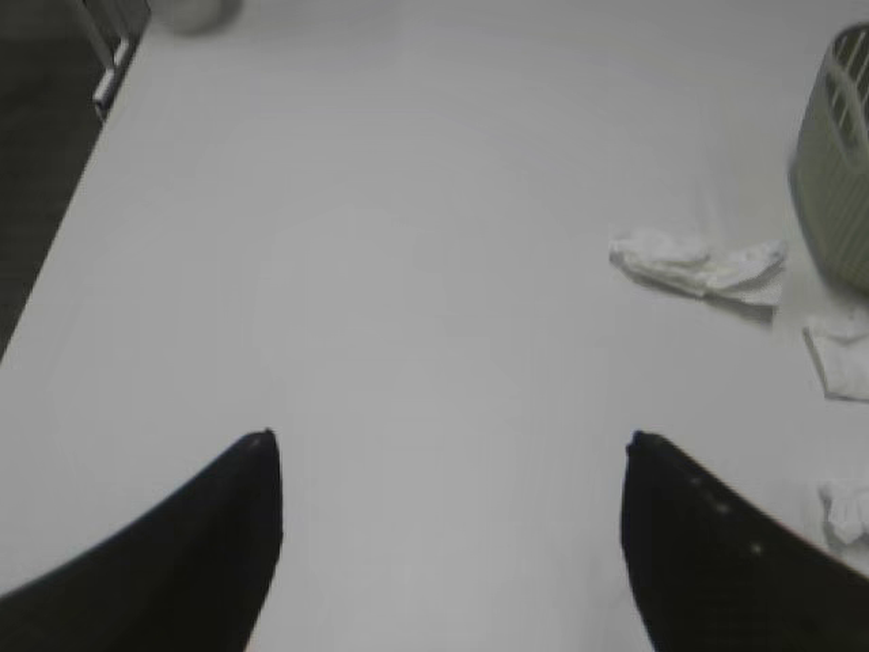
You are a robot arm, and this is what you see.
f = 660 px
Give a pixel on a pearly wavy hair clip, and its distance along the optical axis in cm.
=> The camera can't see the pearly wavy hair clip from here.
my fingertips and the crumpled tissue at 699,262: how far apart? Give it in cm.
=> 34.4 cm.
